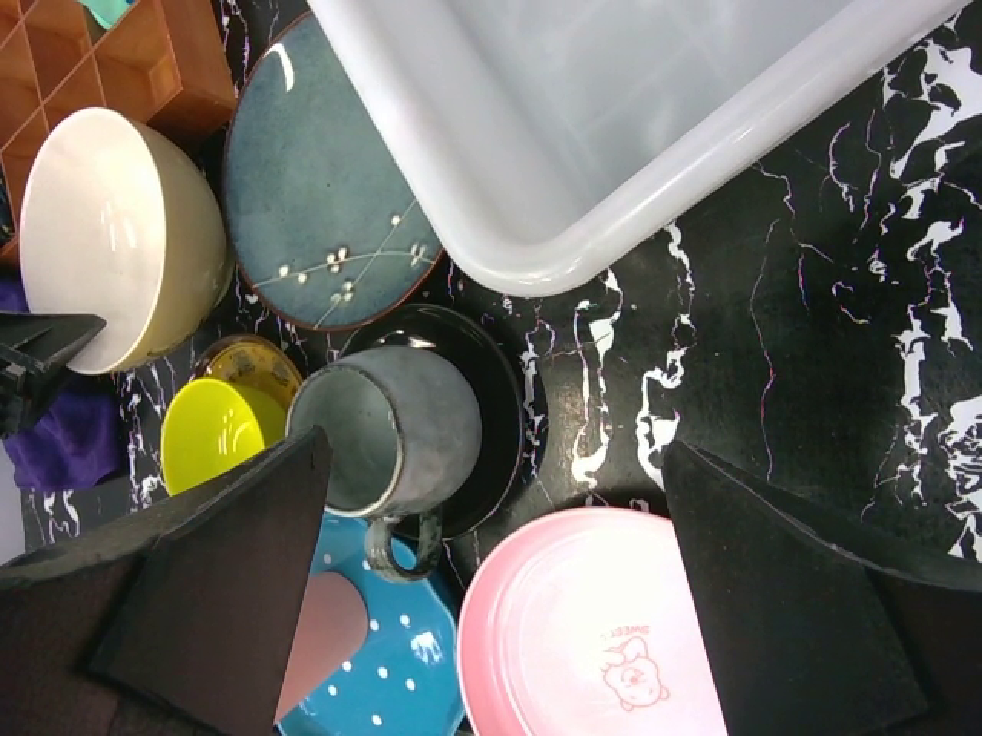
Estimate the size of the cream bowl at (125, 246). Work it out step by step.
Actual size ≈ 17.9 cm
Edges: (47, 140), (182, 339)
Size in pixels = √((182 − 47)² + (339 − 140)²) = 240 px
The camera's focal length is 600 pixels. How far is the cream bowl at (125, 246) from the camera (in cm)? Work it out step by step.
Distance = focal length × actual size ÷ size in pixels = 600 × 17.9 ÷ 240 = 44.8 cm
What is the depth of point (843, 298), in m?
0.278
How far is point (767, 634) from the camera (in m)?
0.091
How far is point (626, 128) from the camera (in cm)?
31.9
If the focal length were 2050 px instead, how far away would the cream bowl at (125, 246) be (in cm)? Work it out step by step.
Distance = focal length × actual size ÷ size in pixels = 2050 × 17.9 ÷ 240 = 152.9 cm
